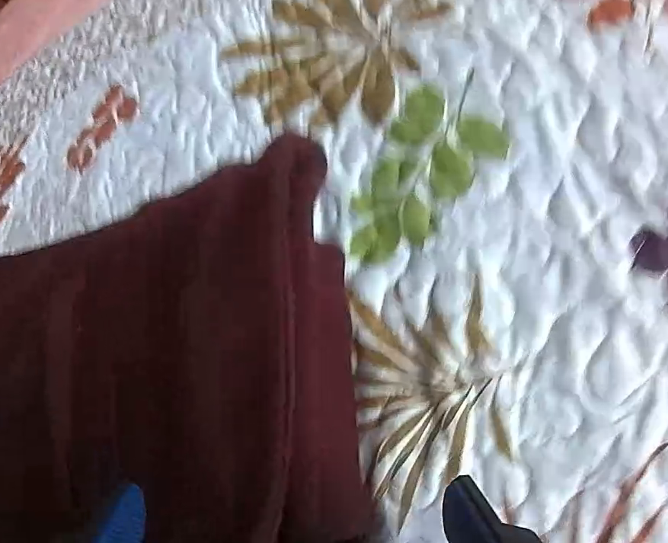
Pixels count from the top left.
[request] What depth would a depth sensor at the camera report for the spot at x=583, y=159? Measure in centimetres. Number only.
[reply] 17.7
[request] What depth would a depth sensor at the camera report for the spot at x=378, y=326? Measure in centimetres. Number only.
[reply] 18.3
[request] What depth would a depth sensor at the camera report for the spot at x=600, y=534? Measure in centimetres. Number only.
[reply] 12.5
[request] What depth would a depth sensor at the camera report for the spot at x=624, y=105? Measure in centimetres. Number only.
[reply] 17.7
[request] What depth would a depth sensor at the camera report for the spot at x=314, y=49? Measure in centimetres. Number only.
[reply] 25.7
